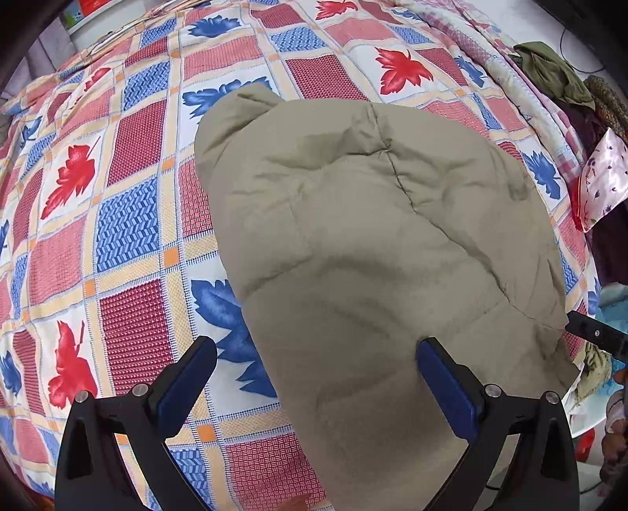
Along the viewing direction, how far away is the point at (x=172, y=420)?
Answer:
Roughly 2.5 in.
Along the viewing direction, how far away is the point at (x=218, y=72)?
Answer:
Roughly 11.0 in.
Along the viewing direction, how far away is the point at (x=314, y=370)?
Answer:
Roughly 4.7 in.
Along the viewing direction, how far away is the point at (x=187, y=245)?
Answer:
Roughly 8.0 in.
